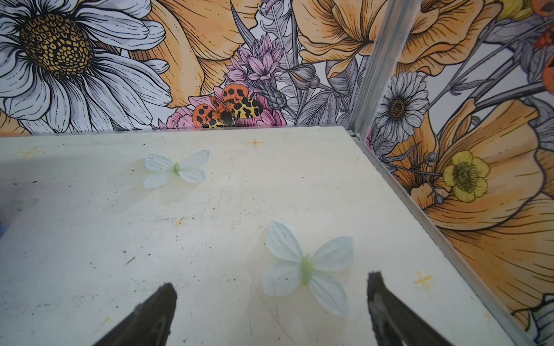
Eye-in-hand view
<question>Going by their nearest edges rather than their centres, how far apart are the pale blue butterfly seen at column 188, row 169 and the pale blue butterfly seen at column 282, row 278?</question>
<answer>12.8 cm</answer>
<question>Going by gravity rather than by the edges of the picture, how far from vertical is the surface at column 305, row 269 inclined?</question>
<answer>89°</answer>
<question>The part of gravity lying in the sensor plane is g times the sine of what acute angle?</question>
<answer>50°</answer>
